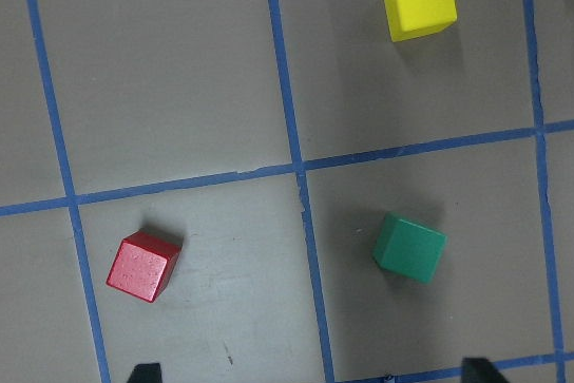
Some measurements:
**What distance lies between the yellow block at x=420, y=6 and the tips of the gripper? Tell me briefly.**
Roughly 37.2cm.

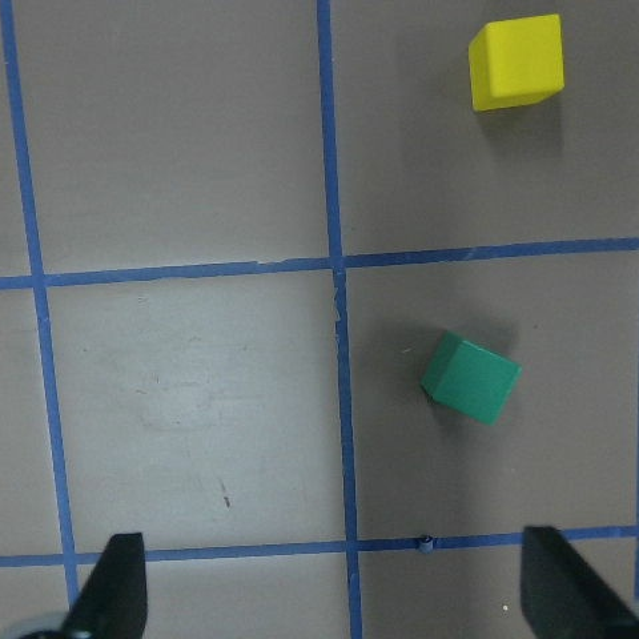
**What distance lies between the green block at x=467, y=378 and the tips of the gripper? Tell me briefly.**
Roughly 31.2cm.

